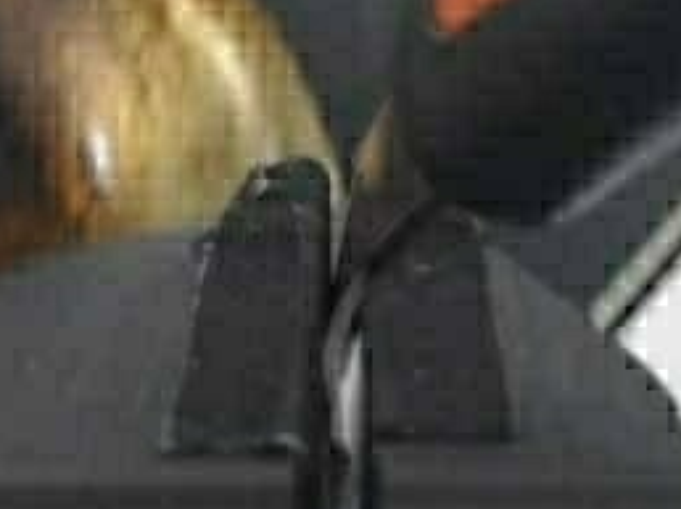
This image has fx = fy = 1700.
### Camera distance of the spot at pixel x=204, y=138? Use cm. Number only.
30.0

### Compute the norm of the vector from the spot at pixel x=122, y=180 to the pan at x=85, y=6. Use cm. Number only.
3.3

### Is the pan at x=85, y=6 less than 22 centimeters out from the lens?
no

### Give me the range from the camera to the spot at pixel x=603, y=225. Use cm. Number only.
34.7

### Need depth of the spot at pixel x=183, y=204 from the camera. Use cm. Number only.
30.1

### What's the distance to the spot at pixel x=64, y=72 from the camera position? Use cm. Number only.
30.9

